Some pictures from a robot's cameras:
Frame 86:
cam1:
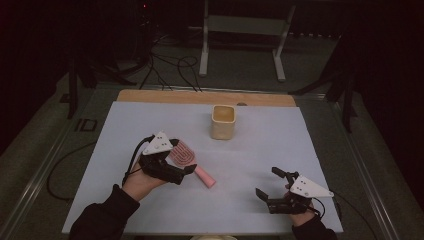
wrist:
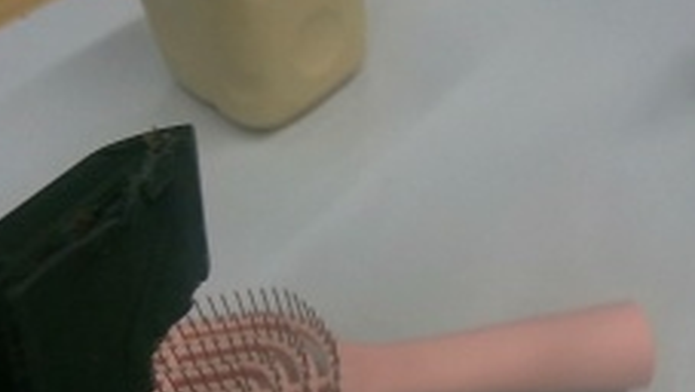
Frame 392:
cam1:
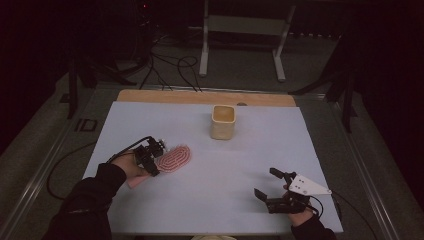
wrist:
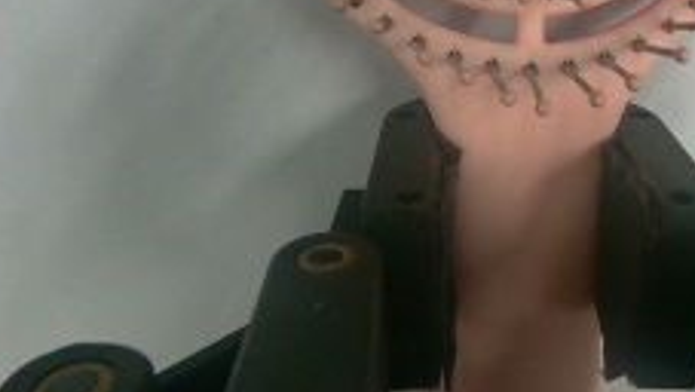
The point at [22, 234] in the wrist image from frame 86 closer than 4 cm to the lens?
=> Nope
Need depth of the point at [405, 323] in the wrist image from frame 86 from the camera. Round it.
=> ~26 cm
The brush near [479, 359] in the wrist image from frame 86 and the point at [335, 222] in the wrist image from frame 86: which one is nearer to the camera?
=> The brush near [479, 359] in the wrist image from frame 86
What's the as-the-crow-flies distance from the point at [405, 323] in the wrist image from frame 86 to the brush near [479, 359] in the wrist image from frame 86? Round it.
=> ~4 cm
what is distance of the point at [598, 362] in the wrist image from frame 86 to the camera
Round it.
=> ~22 cm
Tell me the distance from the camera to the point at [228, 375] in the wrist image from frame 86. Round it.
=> ~24 cm
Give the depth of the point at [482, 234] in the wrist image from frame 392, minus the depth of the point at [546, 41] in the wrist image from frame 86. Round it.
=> -27 cm
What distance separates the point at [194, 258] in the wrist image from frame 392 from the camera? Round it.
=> ~12 cm
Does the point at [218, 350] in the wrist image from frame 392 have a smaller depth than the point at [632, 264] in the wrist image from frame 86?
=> Yep
